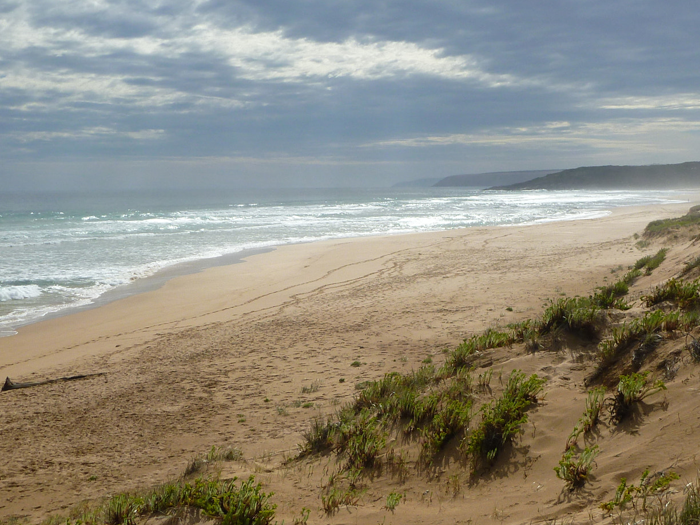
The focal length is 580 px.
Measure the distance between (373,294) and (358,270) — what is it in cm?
487

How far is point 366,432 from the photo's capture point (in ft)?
20.6

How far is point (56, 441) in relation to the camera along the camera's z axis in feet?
25.0

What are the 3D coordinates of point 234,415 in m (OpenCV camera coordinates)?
(-1.53, 2.08, 7.97)

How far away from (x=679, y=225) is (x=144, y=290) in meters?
18.5

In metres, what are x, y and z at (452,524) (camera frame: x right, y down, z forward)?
(0.83, 2.09, 4.56)

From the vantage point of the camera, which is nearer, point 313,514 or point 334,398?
point 313,514

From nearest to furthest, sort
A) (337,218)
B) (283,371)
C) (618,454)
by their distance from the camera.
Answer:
(618,454) < (283,371) < (337,218)

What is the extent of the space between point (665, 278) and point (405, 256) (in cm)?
1242

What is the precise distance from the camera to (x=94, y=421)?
8.13 m

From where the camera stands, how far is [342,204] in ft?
237

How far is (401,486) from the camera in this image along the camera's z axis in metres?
5.40

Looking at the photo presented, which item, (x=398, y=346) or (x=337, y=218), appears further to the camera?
(x=337, y=218)

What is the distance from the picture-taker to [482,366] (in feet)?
24.6

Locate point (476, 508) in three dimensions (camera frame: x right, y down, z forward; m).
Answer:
(1.06, 2.05, 4.74)

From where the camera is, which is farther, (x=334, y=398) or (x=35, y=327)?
(x=35, y=327)

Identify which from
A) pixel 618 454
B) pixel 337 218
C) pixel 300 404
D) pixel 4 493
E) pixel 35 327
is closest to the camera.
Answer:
pixel 618 454

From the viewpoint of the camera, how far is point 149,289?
61.2 feet

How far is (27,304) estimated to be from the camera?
1697 centimetres

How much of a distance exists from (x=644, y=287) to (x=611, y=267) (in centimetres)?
543

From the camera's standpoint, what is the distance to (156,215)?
54004mm

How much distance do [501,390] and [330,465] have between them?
2105 millimetres

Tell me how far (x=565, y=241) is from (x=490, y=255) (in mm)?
5133
